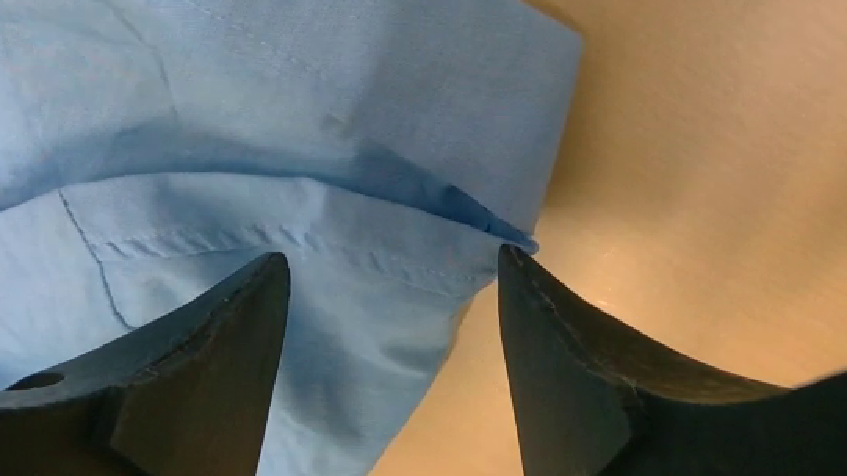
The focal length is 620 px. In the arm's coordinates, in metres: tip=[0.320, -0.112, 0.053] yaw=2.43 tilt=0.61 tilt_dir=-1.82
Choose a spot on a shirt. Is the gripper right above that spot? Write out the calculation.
Shirt: pixel (221, 74)
Spot straight below the gripper: (401, 252)
Offset right in the picture ≈ -0.044 m
Offset up in the picture ≈ 0.044 m
Picture right, in the arm's axes = (cos(yaw), sin(yaw)) = (cos(2.43), sin(2.43)) = (-0.757, 0.653)
Picture up, in the arm's axes = (-sin(yaw), cos(yaw)) = (-0.653, -0.757)
Move = offset right * picture right + offset up * picture up = -0.044 * (-0.757, 0.653) + 0.044 * (-0.653, -0.757) = (0.005, -0.062) m
Target = tip + move = (0.320, -0.112) + (0.005, -0.062) = (0.325, -0.174) m
Length of the move = sqrt(0.005^2 + (-0.062)^2) = 0.062 m
Lined up (within 0.02 m)? 0.062 >= 0.02, so no
